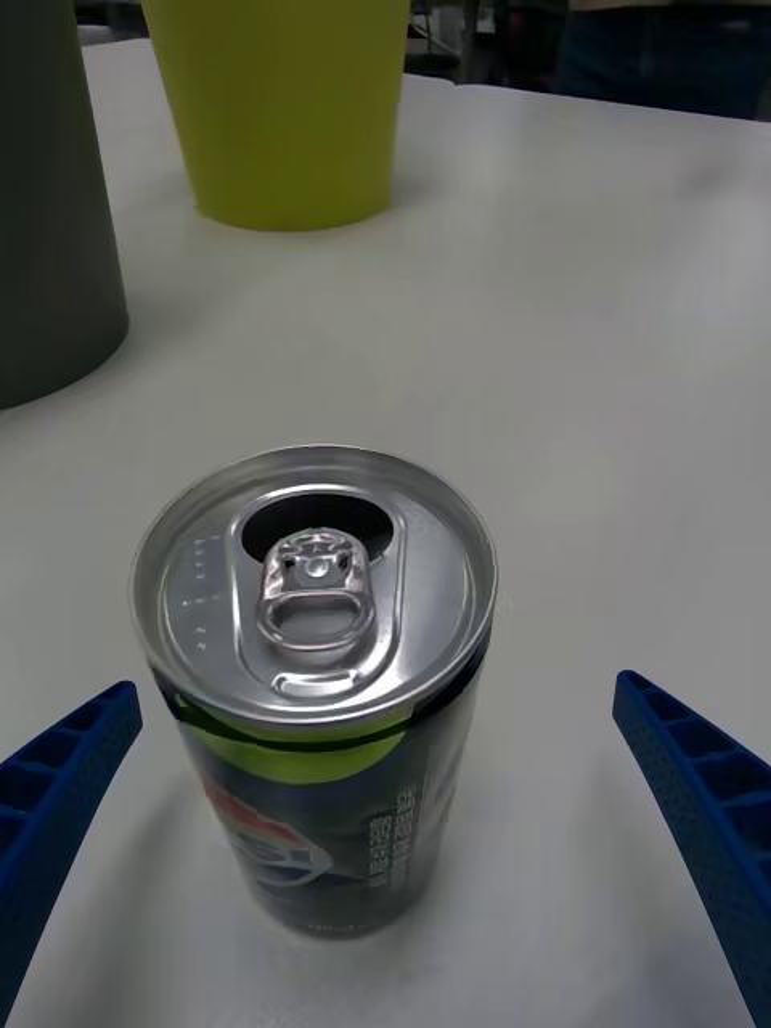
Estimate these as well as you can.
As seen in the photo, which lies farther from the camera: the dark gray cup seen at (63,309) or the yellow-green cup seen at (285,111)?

The yellow-green cup.

